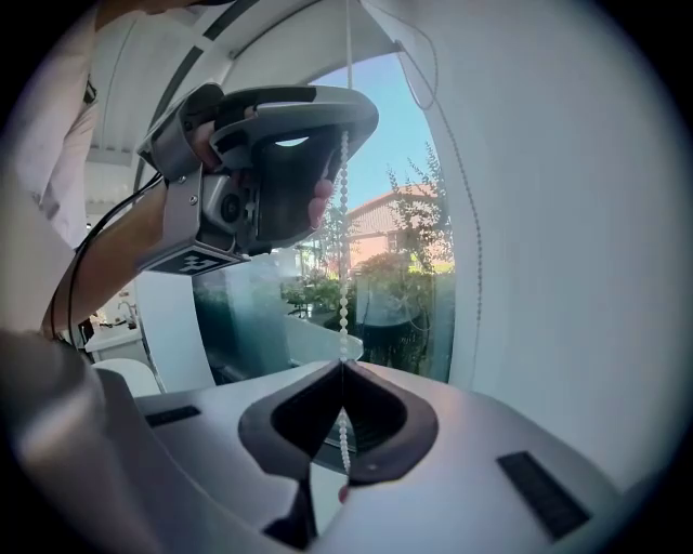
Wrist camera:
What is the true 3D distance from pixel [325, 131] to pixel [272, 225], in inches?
3.4
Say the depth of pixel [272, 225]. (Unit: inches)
4.7
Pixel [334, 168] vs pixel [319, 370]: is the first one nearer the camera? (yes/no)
No
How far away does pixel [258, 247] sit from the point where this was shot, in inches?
5.0
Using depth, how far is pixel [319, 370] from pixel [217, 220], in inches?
4.6
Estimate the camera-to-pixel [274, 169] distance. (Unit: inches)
4.3
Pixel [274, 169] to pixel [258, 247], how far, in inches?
2.6
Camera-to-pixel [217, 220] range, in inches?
3.7
